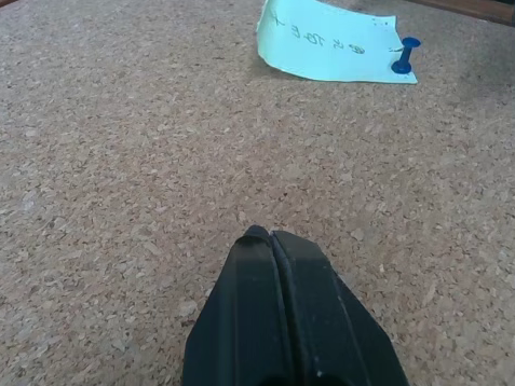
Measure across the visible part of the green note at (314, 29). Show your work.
True span ~ 6.6 cm
Edges: (265, 0), (401, 83)
Apparent span = sqrt((401 - 265)**2 + (83 - 0)**2) = 159 px
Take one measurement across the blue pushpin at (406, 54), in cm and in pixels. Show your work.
True span ~ 1.4 cm
Edges: (399, 74), (412, 38)
Apparent span = sqrt((412 - 399)**2 + (74 - 38)**2) = 38 px
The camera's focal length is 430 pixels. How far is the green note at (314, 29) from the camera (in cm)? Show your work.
Distance from the camera = focal length * true span / apparent span = 430 * 6.6 / 159 = 17.8 cm
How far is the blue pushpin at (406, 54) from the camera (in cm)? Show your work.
Distance from the camera = focal length * true span / apparent span = 430 * 1.4 / 38 = 15.8 cm
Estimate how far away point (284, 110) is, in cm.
15.1
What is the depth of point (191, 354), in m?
0.066
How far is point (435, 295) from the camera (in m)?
0.101
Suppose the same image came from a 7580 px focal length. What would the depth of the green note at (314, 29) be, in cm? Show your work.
Distance from the camera = focal length * true span / apparent span = 7580 * 6.6 / 159 = 314.6 cm
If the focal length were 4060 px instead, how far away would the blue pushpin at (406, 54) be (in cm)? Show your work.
Distance from the camera = focal length * true span / apparent span = 4060 * 1.4 / 38 = 149.6 cm
